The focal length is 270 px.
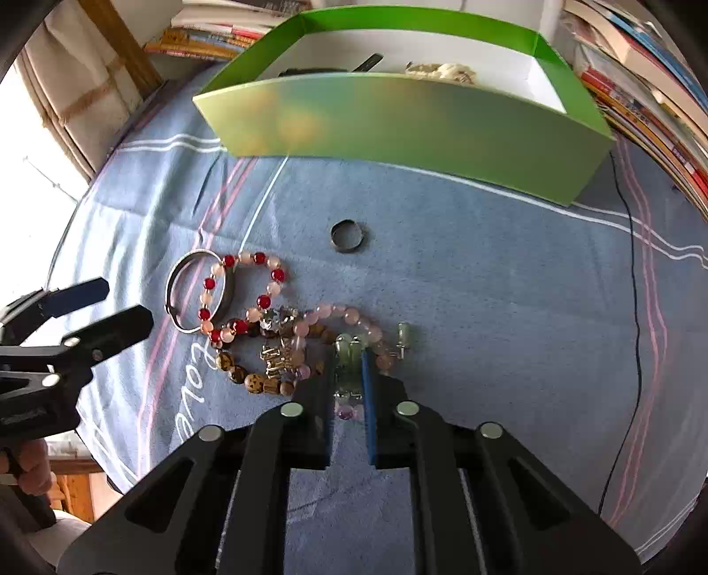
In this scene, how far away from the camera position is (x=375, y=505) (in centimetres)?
10.9

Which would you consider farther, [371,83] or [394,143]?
[394,143]

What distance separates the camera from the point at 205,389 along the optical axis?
5.65 inches

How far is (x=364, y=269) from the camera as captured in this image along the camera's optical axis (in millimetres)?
153

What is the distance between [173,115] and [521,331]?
467mm

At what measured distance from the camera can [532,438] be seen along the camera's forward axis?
107 mm

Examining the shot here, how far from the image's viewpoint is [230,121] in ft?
0.521

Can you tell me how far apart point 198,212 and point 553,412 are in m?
0.283

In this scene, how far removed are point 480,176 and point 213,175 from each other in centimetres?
21.4

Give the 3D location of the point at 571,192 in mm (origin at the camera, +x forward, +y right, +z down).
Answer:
(129, 148, -64)

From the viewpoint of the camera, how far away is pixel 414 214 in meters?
0.160

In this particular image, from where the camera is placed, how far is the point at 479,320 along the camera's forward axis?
134 mm

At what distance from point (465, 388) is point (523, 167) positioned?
0.135 meters

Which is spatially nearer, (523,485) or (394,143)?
(523,485)

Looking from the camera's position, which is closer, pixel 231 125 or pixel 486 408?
pixel 486 408

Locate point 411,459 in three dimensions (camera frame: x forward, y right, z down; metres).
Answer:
(0.061, 0.016, 0.046)

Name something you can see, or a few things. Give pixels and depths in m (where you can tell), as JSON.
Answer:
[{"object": "dark ring", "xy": [348, 235]}, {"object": "green box", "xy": [410, 118], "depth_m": 0.130}, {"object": "pale green bead strand", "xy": [347, 354]}]

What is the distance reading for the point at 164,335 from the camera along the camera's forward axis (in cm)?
16.0
